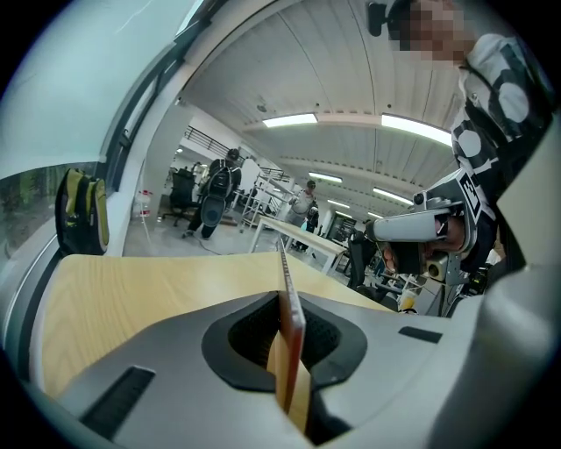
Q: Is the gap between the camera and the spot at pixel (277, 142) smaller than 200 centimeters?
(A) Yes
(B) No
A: B
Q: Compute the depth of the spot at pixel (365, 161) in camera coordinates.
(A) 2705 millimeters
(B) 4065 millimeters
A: A
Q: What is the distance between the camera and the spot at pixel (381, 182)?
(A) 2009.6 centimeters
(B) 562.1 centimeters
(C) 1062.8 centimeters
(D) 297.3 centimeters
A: D
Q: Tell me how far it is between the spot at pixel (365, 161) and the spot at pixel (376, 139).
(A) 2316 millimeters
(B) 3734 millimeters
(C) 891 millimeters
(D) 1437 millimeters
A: C
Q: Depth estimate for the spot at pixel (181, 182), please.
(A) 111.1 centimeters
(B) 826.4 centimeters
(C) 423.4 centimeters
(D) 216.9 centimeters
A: D
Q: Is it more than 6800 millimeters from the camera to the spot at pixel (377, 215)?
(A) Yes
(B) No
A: B
